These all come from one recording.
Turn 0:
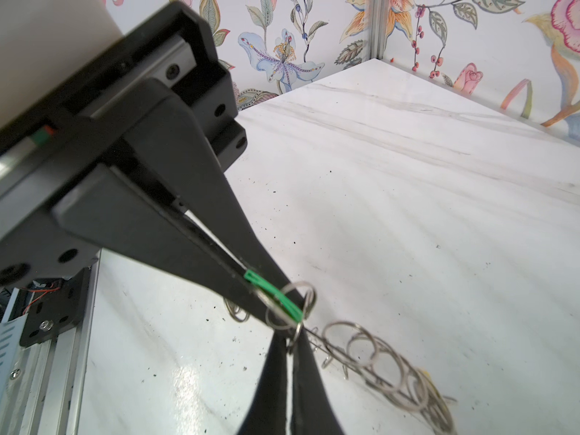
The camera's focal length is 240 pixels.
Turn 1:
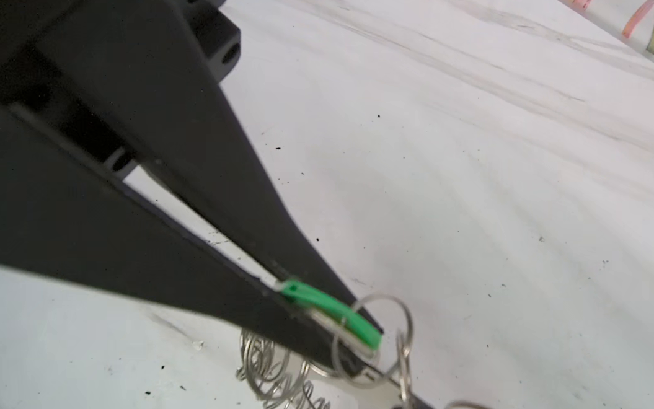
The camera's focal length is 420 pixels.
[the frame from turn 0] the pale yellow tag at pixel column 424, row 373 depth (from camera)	23 centimetres
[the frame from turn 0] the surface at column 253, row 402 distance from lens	6 centimetres
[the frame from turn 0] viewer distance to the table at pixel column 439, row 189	35 centimetres
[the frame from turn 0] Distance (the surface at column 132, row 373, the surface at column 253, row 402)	28 centimetres
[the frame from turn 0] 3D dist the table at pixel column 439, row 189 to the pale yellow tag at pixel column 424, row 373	23 centimetres
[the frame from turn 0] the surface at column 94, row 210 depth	7 centimetres
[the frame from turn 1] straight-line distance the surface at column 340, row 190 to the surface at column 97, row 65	29 centimetres
